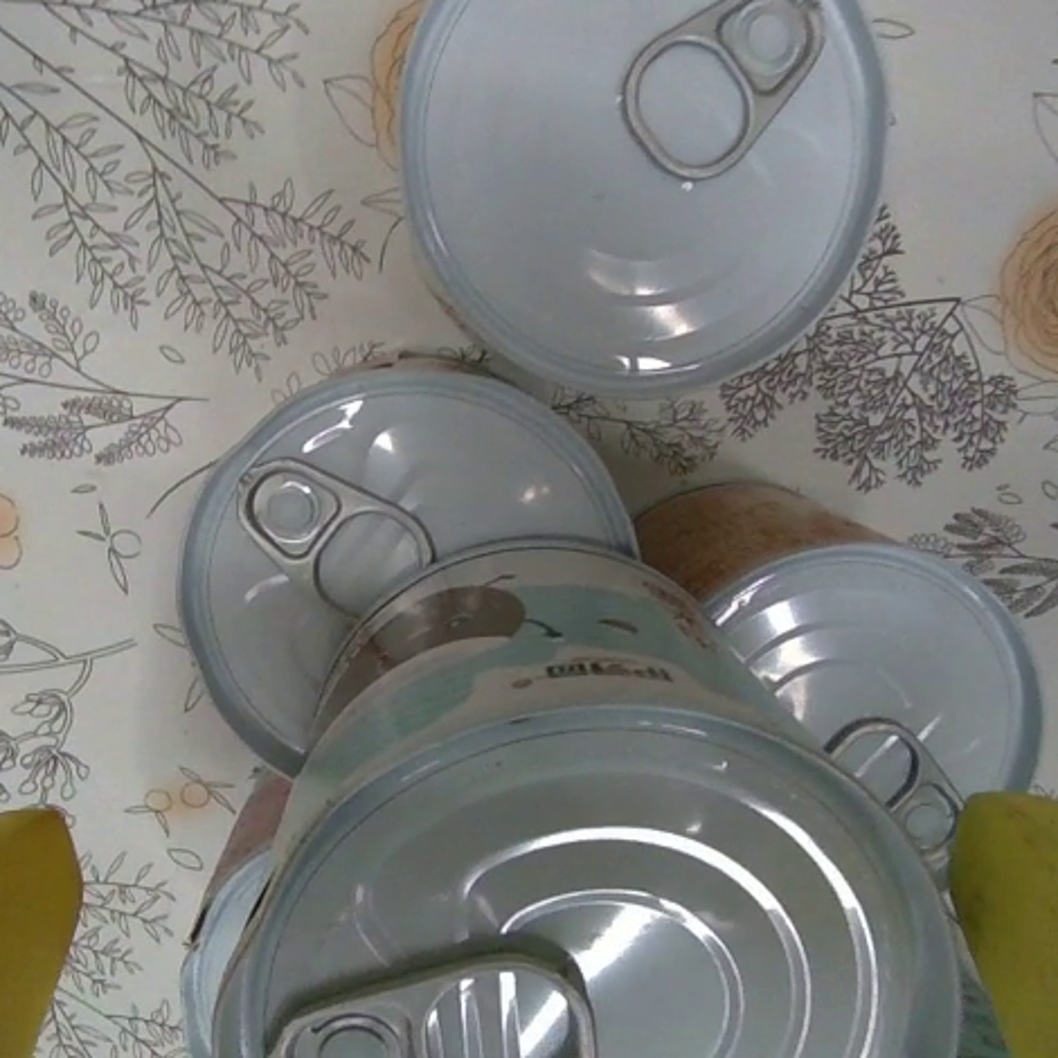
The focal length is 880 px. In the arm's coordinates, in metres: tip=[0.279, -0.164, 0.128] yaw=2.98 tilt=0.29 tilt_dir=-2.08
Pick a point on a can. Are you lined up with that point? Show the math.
Can: at (640, 205)
Going straight down, the gripper lands at: (513, 844)
Error right in the image ~ 0.025 m
Error up in the image ~ 0.074 m
Image right, in the arm's axes = (cos(yaw), sin(yaw)) = (cos(2.98), sin(2.98)) = (-0.987, 0.161)
Image up, in the arm's axes = (-sin(yaw), cos(yaw)) = (-0.161, -0.987)
Move = error right * image right + error up * image up = 0.025 * (-0.987, 0.161) + 0.074 * (-0.161, -0.987) = (-0.037, -0.069) m
Goal = tip + move = (0.279, -0.164) + (-0.037, -0.069) = (0.242, -0.233) m
Length of the move = sqrt((-0.037)**2 + (-0.069)**2) = 0.078 m
Lined up (within 0.02 m)? 0.078 >= 0.02, so no
